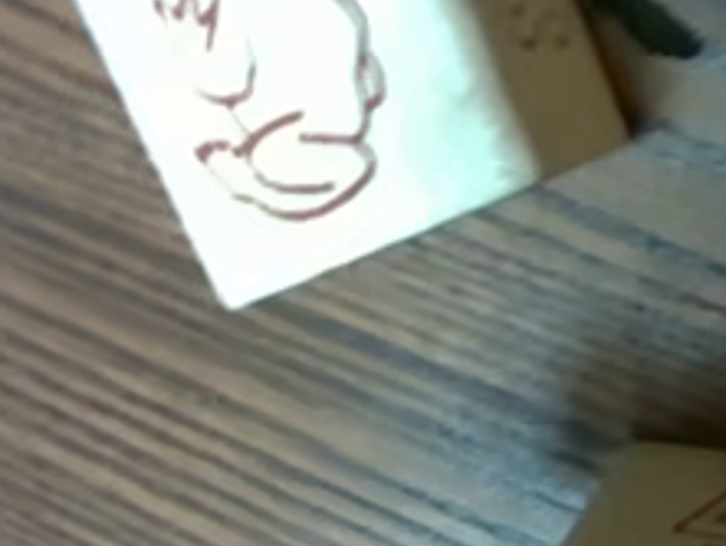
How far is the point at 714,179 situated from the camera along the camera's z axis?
0.324 feet

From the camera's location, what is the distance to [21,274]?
14.3cm

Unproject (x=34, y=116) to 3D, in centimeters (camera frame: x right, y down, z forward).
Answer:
(-3.6, -1.8, 13.6)

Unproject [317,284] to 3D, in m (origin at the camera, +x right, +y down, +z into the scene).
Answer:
(-0.004, 0.001, 0.123)

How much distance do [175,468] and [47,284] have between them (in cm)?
2.7

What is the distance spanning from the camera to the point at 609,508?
0.308 feet

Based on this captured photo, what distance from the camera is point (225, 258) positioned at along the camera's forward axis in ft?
0.292

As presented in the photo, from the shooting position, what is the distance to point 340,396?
0.125 m

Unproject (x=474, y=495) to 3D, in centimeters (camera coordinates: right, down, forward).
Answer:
(1.3, 2.5, 12.0)

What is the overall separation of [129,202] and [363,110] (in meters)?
0.059

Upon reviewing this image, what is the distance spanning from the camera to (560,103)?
8.6 centimetres

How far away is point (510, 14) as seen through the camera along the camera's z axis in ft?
0.271

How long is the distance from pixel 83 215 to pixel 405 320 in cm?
4.2

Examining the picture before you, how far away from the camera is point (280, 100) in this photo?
3.27 inches

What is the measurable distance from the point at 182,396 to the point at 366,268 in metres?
0.031

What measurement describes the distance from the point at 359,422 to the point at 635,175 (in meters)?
0.044

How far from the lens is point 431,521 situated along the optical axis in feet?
0.405
